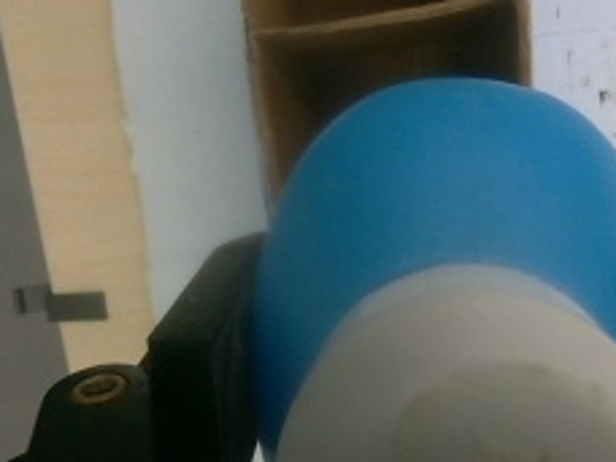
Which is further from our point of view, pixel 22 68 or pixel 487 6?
pixel 22 68

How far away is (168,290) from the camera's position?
0.41m

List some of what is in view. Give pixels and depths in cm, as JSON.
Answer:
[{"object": "white cap", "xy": [484, 430], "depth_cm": 5.2}]

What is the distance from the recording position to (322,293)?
7.7 centimetres

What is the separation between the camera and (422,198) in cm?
7.5

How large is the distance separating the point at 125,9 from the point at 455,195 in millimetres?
366

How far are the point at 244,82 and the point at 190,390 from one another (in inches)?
12.99

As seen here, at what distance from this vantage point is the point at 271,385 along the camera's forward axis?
8.3cm

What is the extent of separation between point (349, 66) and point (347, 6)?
36mm

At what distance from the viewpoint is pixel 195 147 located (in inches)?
15.53

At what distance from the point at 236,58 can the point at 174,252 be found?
0.14 meters

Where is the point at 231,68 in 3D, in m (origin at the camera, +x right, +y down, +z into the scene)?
(-0.048, -0.104, 0.382)

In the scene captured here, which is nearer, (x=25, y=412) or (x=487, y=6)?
(x=487, y=6)

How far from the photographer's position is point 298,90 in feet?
0.94

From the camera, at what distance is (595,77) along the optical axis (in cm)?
34.2

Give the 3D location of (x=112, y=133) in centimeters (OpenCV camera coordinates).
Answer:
(-12.8, -6.4, 40.3)

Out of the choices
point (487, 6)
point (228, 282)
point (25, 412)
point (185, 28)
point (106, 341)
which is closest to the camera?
point (228, 282)

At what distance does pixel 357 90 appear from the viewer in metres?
0.36
